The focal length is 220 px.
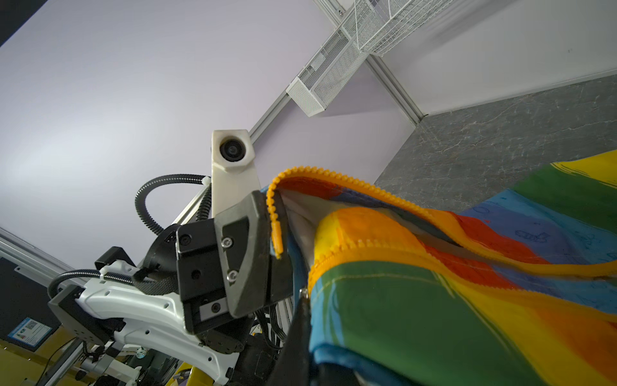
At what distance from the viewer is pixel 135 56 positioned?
577 mm

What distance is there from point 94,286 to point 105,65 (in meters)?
0.55

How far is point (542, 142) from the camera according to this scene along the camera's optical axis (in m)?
0.37

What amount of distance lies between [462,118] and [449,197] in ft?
0.85

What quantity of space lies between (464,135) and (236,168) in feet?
1.84

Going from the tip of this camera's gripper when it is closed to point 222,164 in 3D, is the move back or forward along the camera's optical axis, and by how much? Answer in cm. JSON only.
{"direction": "forward", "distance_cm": 8.9}

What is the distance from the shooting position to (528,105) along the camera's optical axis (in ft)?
1.43

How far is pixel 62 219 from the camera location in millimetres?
570

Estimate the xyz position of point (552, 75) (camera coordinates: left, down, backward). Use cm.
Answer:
(-47.9, -20.7, -42.9)

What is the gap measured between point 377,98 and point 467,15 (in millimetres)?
317

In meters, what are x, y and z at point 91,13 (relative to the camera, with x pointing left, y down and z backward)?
(0.560, -0.408, -0.548)

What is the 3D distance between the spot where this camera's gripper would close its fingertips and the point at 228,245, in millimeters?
73

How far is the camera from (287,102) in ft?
2.18

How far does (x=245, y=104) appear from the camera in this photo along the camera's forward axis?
65.0cm

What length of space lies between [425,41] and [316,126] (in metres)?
0.36

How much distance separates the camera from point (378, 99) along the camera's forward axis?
0.76m

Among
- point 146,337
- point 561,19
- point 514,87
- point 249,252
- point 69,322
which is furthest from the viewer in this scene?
point 514,87

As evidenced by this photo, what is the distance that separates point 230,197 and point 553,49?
2.029 feet

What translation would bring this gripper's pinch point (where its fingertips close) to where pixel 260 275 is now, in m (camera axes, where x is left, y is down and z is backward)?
(0.026, -0.006, -0.021)

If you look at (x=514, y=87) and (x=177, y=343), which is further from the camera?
(x=514, y=87)

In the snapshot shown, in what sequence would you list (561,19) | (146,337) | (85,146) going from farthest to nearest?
1. (85,146)
2. (561,19)
3. (146,337)

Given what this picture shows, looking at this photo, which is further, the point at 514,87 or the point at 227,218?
the point at 514,87

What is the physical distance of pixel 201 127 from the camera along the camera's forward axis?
0.63 metres

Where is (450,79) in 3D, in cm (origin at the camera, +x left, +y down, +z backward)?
(-38.6, -27.6, -60.0)

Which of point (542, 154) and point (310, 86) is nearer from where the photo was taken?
point (542, 154)

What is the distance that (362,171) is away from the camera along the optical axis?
0.76 metres

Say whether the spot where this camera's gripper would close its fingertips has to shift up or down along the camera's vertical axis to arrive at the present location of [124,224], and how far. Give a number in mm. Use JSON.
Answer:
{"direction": "down", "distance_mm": 50}
